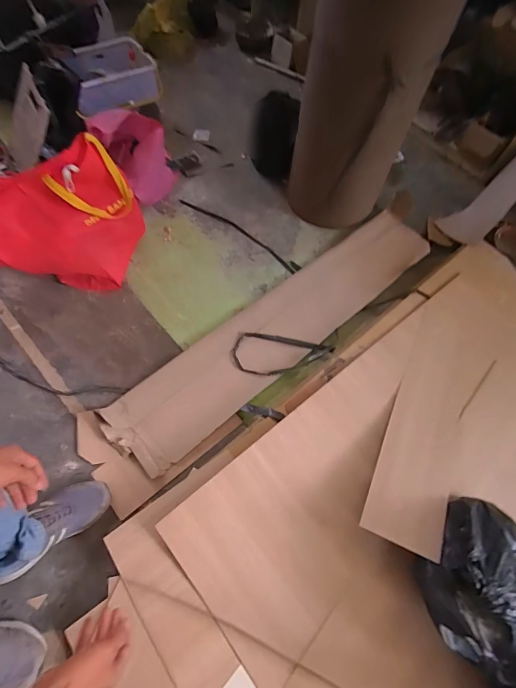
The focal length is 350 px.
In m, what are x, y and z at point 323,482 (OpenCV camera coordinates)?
(0.153, 0.326, 0.829)

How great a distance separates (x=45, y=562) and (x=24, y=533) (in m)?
0.158

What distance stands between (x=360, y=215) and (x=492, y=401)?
32.42 inches

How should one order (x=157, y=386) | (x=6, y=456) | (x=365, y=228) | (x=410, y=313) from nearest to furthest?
(x=6, y=456)
(x=157, y=386)
(x=410, y=313)
(x=365, y=228)

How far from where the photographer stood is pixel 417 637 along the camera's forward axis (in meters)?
0.732

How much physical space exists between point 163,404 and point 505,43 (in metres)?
1.883

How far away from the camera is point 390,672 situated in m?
0.712

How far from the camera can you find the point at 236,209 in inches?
54.92

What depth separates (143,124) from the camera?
1.156 m

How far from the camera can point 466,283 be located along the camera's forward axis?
122.5 cm

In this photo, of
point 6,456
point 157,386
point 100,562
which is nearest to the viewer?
point 6,456

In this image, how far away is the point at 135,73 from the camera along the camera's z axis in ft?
4.711

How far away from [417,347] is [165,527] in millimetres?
866

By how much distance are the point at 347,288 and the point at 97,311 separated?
2.708 feet

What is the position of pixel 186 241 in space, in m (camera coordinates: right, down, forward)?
(-0.265, -0.379, 1.311)

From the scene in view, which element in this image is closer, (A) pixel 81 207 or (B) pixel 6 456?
(B) pixel 6 456

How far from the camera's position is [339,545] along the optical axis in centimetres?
78.9

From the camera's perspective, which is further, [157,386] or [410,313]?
[410,313]

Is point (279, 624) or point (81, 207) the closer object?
point (279, 624)

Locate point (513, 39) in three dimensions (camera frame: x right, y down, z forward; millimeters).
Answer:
(992, -1181, 1369)

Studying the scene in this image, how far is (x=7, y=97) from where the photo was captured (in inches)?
66.89

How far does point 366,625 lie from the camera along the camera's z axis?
2.425 ft

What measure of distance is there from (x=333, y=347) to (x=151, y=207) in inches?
32.68
